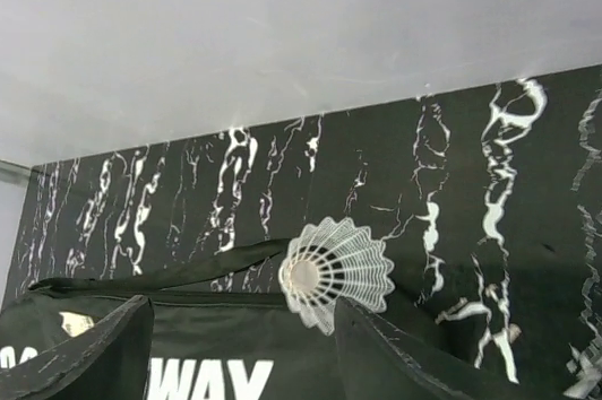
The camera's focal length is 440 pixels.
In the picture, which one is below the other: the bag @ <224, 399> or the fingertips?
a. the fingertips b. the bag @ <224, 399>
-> b
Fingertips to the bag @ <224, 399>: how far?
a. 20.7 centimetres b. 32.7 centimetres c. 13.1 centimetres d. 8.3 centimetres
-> a
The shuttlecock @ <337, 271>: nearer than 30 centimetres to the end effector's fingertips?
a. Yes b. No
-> a
